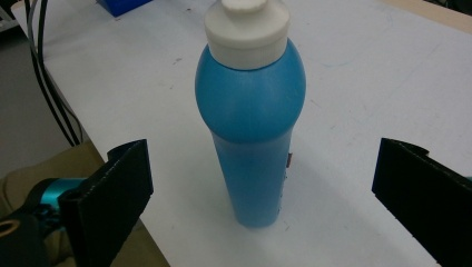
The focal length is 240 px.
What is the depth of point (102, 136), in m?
0.303
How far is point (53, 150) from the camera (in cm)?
111.7
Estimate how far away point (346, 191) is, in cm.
24.1
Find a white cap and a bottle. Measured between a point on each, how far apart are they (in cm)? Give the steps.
White cap: at (246, 23), depth ≈ 9.0 cm
Bottle: at (249, 79), depth ≈ 10.1 cm
Difference in the image plane ≈ 1.8 cm
Depth difference = 10.1 - 9.0 = 1.1 cm
Total distance = √(difference in the image plane² + depth difference²) = √(1.8² + 1.1²) = 2.1 cm
